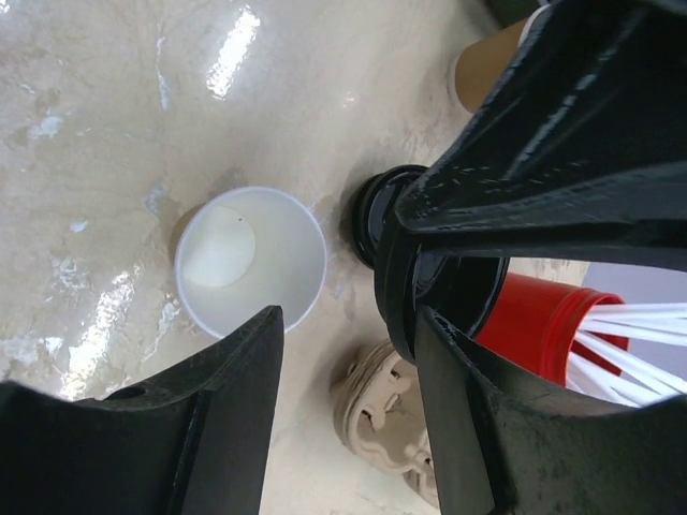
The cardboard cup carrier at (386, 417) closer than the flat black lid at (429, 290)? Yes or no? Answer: No.
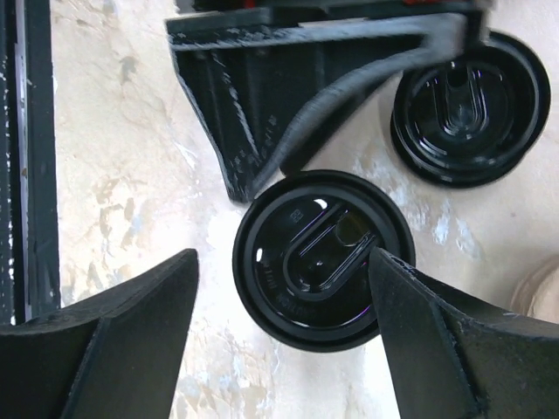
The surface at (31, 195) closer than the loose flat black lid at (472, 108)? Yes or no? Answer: No.
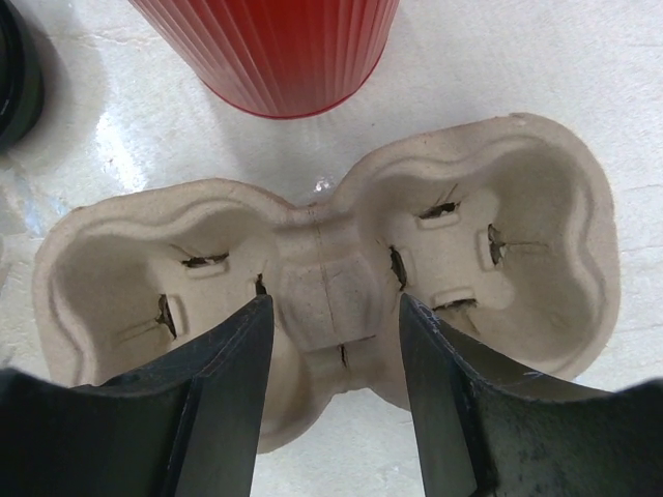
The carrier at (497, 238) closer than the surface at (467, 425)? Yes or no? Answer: No.
